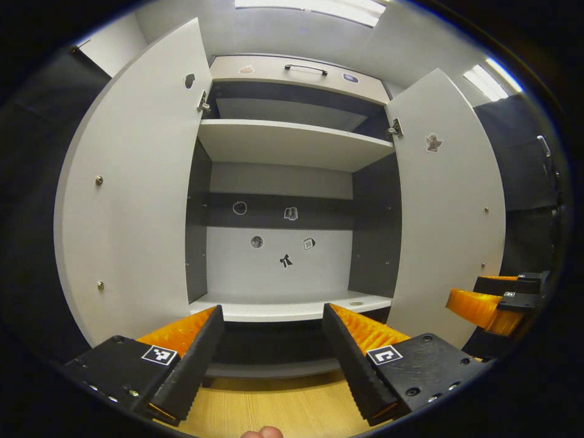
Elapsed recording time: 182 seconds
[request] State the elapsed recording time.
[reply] 182 seconds
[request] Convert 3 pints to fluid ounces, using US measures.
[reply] Three US pints equal 48 US fluid ounces.
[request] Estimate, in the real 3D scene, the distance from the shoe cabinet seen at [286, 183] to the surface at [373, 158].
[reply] 24.6 centimeters
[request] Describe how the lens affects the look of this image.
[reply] The wide fisheye lens bends straight edges and leaves the corners of the picture dark.
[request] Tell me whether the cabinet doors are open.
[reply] Yes, both cabinet doors are swung open.
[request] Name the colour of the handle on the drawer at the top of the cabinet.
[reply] The drawer handle is black.
